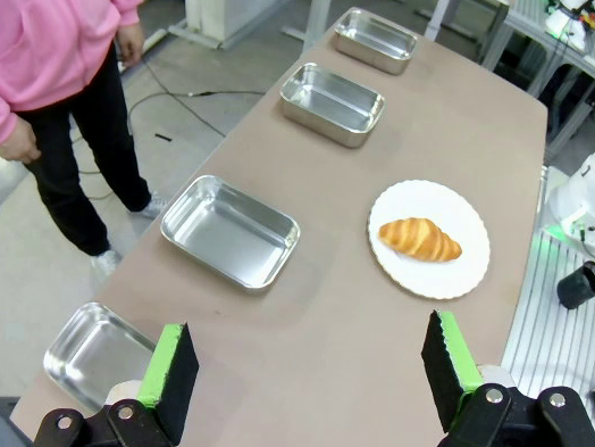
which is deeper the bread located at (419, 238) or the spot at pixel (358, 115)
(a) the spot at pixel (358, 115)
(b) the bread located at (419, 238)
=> (a) the spot at pixel (358, 115)
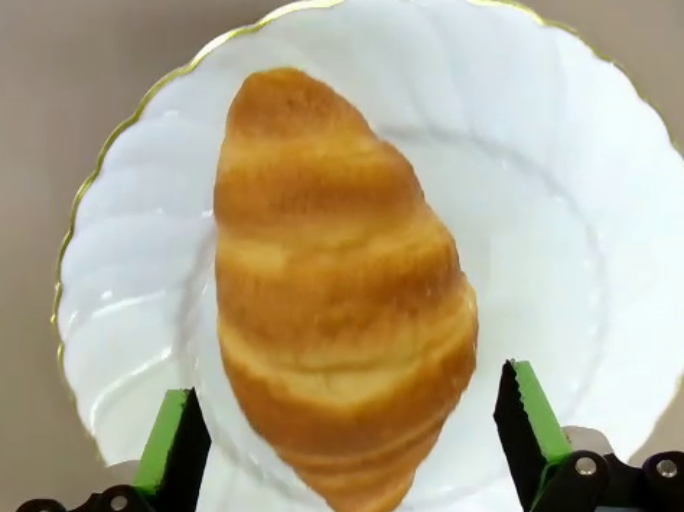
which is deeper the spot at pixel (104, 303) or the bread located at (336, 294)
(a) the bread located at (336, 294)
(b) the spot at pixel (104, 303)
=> (b) the spot at pixel (104, 303)
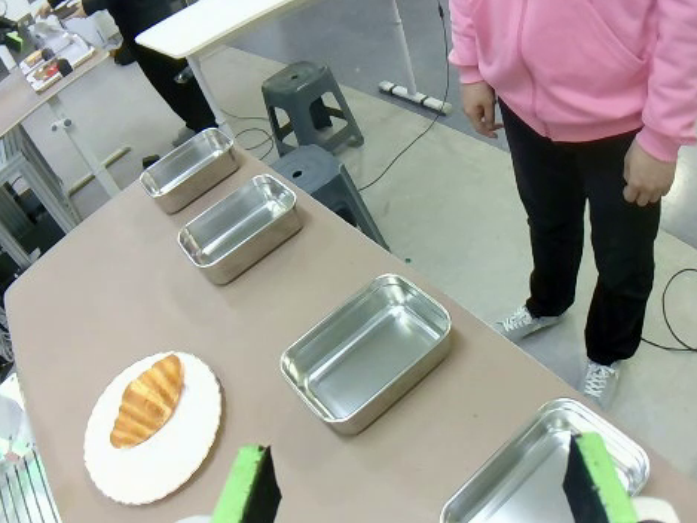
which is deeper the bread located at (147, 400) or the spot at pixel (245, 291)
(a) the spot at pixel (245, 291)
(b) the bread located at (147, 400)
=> (a) the spot at pixel (245, 291)
